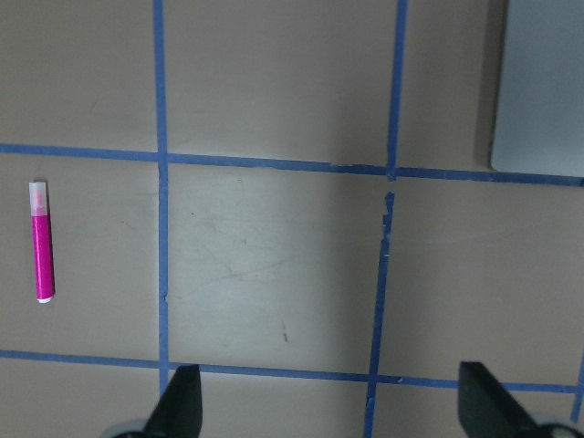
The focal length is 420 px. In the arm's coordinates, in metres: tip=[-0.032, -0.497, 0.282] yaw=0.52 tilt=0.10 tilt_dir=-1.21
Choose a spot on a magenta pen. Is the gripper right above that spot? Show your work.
Magenta pen: at (37, 189)
Going straight down, the gripper lands at: (310, 219)
Gap right in the picture ≈ -0.278 m
Gap up in the picture ≈ 0.035 m
Picture right, in the arm's axes = (cos(yaw), sin(yaw)) = (cos(0.52), sin(0.52)) = (0.868, 0.497)
Picture up, in the arm's axes = (-sin(yaw), cos(yaw)) = (-0.497, 0.868)
Move = gap right · picture right + gap up · picture up = -0.278 · (0.868, 0.497) + 0.035 · (-0.497, 0.868) = (-0.259, -0.108) m
Target = tip + move = (-0.032, -0.497) + (-0.259, -0.108) = (-0.291, -0.605) m
Distance to move = √((-0.259)² + (-0.108)²) = 0.281 m
Lined up (within 0.02 m)? 0.281 ≥ 0.02, so no
